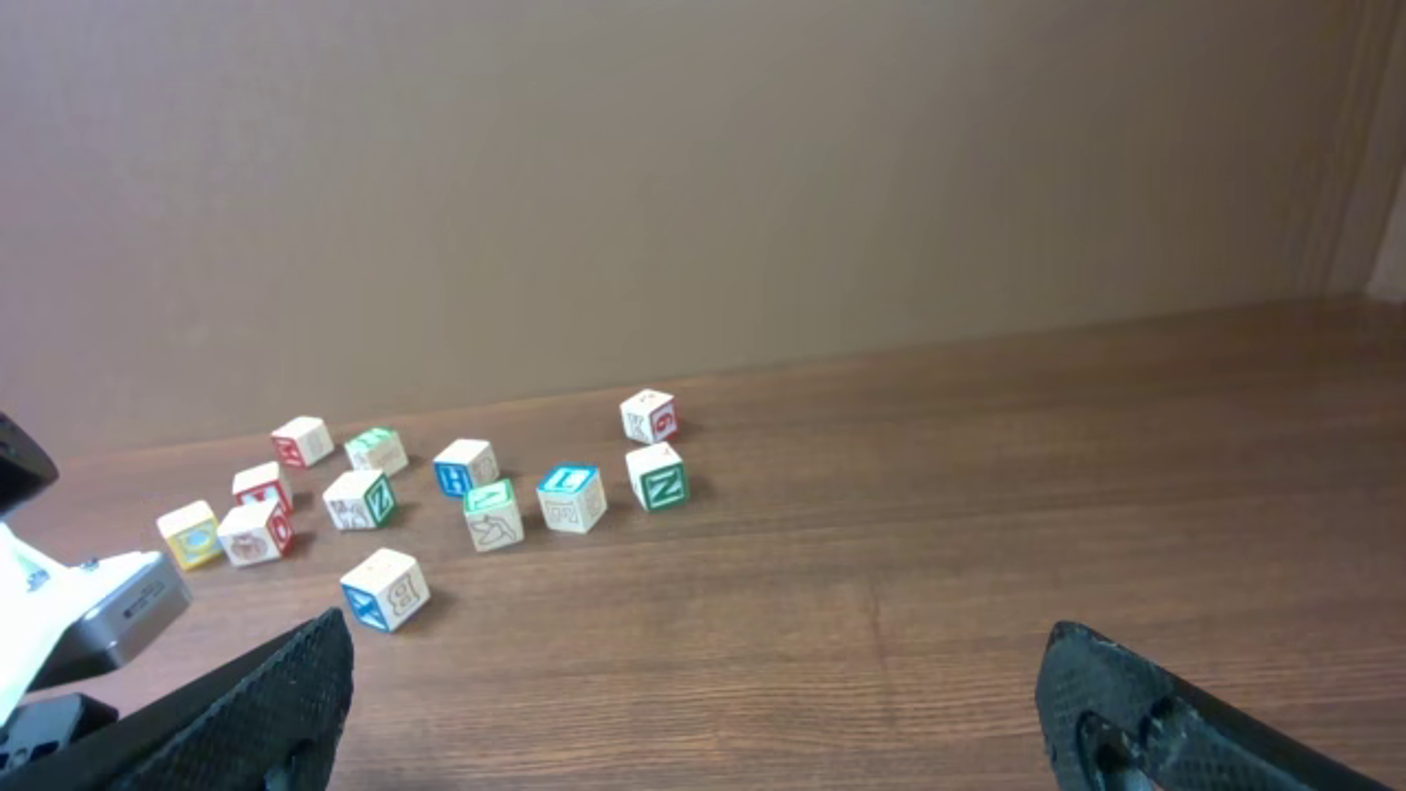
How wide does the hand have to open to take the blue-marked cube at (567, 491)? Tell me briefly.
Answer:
Roughly 3.9 cm.
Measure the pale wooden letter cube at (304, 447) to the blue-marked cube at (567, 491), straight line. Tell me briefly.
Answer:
Roughly 28.1 cm in a straight line.
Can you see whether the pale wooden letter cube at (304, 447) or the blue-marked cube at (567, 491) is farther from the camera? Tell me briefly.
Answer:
The pale wooden letter cube lies farther out.
